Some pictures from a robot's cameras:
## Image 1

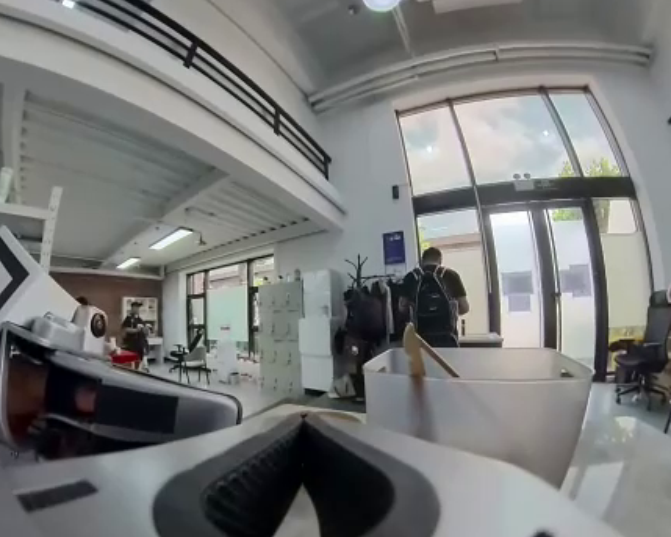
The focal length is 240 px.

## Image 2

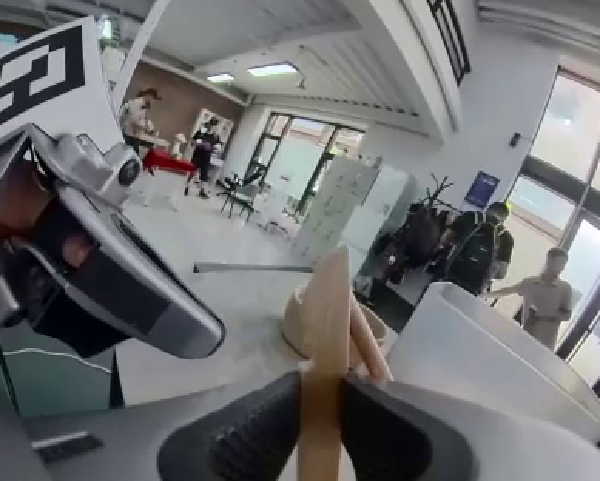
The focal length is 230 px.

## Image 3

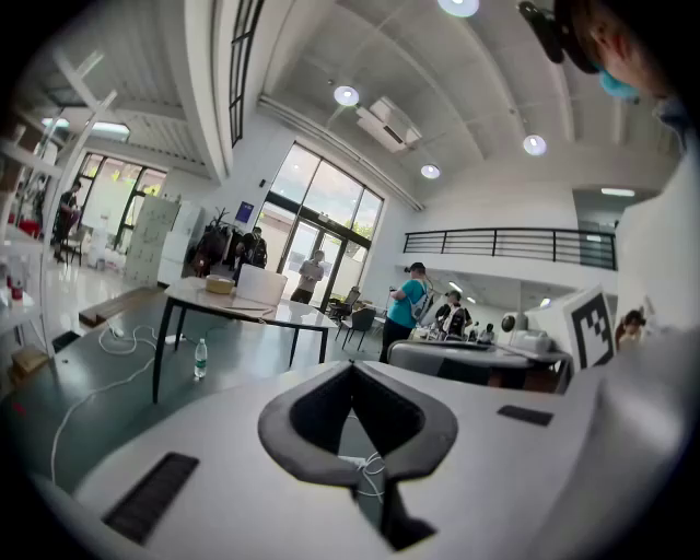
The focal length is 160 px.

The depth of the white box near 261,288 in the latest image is 1.15 metres.
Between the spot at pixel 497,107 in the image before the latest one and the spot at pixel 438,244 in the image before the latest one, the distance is 2.27 metres.
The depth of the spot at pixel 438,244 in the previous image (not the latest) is 2.39 metres.
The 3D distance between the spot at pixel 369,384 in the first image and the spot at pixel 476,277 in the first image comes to 3.41 metres.
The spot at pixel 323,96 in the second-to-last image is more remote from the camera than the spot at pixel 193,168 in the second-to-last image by 0.83 metres.
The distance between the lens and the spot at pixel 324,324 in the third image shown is 1.25 metres.
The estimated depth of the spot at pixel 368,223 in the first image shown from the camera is 3.66 metres.
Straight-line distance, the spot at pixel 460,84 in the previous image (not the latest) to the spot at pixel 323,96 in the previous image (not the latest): 2.55 metres.
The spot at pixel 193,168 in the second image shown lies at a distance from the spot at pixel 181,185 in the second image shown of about 0.34 metres.
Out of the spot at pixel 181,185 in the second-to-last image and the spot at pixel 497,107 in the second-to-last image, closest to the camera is the spot at pixel 497,107 in the second-to-last image.
